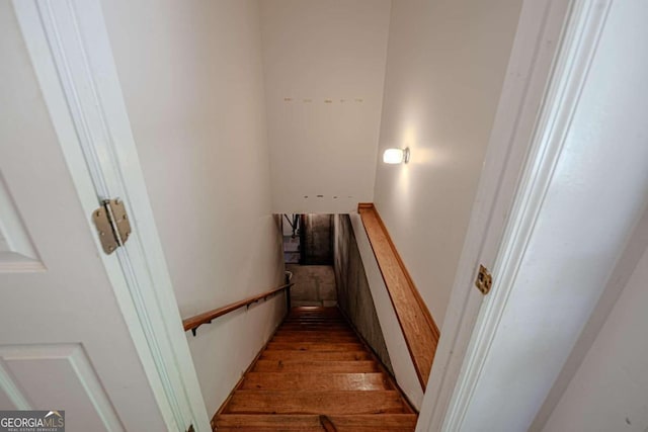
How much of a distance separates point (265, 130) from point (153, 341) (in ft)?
7.59

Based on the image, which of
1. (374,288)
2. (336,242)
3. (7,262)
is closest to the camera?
(7,262)

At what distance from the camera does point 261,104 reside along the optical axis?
2.35m

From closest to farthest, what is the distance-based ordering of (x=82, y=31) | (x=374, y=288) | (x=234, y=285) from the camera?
1. (x=82, y=31)
2. (x=234, y=285)
3. (x=374, y=288)

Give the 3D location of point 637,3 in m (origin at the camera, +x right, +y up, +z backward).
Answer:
(0.45, 0.30, -0.34)

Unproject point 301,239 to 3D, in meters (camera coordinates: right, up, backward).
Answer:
(-0.65, -0.66, -6.76)

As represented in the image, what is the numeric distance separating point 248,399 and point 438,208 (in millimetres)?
1528

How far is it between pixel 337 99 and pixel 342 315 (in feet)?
12.8

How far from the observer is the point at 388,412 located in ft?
4.26

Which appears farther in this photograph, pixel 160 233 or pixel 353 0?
pixel 353 0

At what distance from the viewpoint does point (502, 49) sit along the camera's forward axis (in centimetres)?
78

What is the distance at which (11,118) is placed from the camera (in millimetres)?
395

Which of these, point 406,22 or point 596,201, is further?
point 406,22

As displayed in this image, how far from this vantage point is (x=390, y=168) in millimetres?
2232

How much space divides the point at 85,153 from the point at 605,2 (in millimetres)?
874

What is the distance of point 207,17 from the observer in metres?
1.14

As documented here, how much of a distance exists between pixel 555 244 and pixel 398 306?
1122mm

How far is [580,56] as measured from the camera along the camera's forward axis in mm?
360

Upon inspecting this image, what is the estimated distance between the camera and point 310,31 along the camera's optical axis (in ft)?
7.41

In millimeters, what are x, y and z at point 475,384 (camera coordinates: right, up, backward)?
(412, -460, -644)

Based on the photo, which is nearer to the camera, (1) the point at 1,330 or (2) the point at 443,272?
(1) the point at 1,330

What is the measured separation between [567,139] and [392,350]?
68.5 inches

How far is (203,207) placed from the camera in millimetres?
1084
